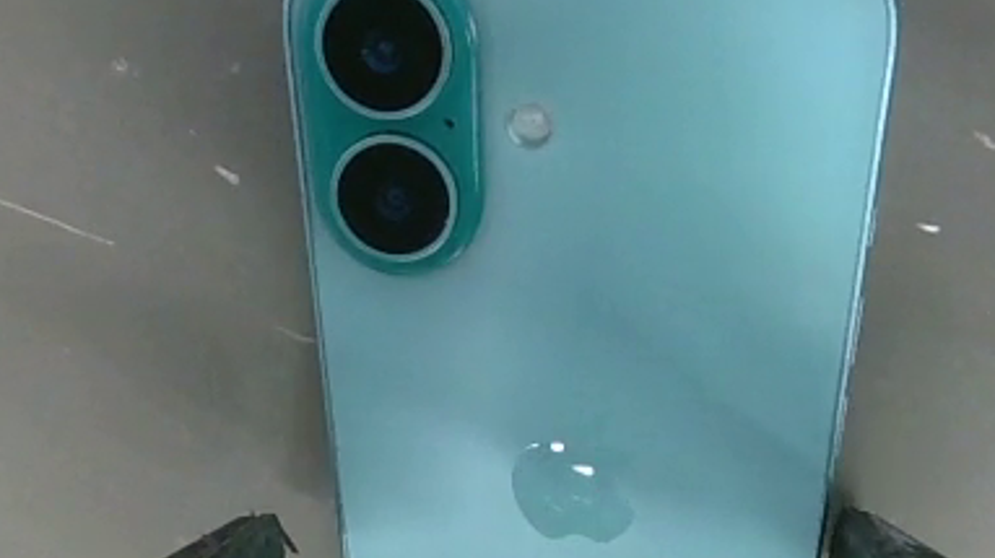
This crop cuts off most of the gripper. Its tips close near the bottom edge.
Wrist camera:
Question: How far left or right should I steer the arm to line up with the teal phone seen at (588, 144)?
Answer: The side-to-side move that centers the gripper on the teal phone seen at (588, 144) is 0.4 cm to the right.

